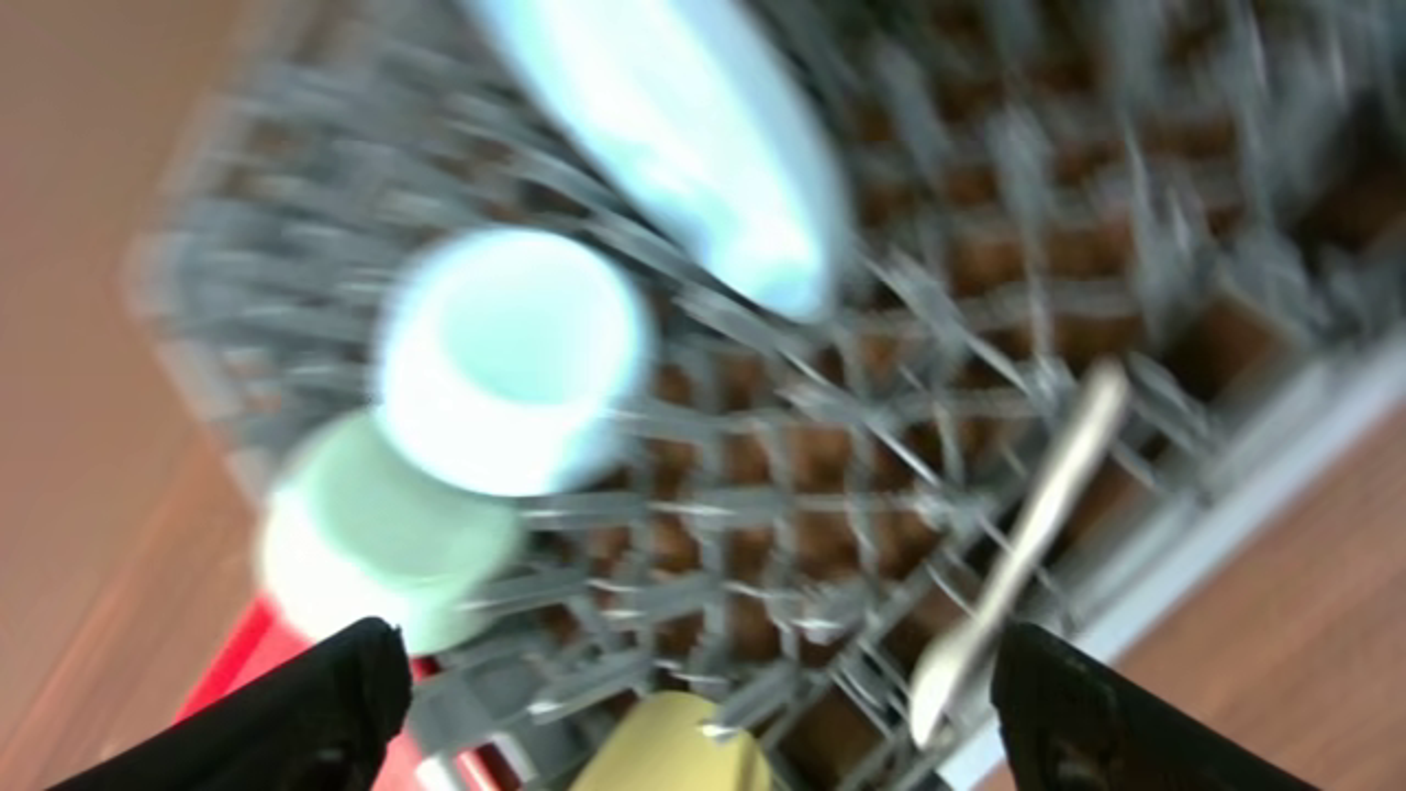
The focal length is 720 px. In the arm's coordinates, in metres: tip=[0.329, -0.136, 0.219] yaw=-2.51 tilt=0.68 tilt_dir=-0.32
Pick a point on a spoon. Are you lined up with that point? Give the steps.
Spoon: pixel (954, 651)
Spot straight below the gripper: (927, 534)
Gap right in the picture ≈ 0.012 m
Gap up in the picture ≈ -0.041 m
Picture right, in the arm's axes = (cos(yaw), sin(yaw)) = (cos(-2.51), sin(-2.51)) = (-0.807, -0.590)
Picture up, in the arm's axes = (-sin(yaw), cos(yaw)) = (0.590, -0.807)
Move = gap right · picture right + gap up · picture up = 0.012 · (-0.807, -0.590) + (-0.041) · (0.590, -0.807) = (-0.034, 0.026) m
New position = tip + move = (0.329, -0.136) + (-0.034, 0.026) = (0.295, -0.110) m
Distance to move = √((-0.034)² + 0.026²) = 0.043 m
Lined up (within 0.02 m)? 0.043 ≥ 0.02, so no
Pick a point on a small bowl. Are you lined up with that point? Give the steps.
Small bowl: pixel (515, 350)
Spot straight below the gripper: (927, 534)
Gap right in the picture ≈ -0.140 m
Gap up in the picture ≈ 0.071 m
Picture right, in the arm's axes = (cos(yaw), sin(yaw)) = (cos(-2.51), sin(-2.51)) = (-0.807, -0.590)
Picture up, in the arm's axes = (-sin(yaw), cos(yaw)) = (0.590, -0.807)
Move = gap right · picture right + gap up · picture up = -0.140 · (-0.807, -0.590) + 0.071 · (0.590, -0.807) = (0.155, 0.025) m
New position = tip + move = (0.329, -0.136) + (0.155, 0.025) = (0.484, -0.111) m
Distance to move = √(0.155² + 0.025²) = 0.157 m
Lined up (within 0.02 m)? 0.157 ≥ 0.02, so no
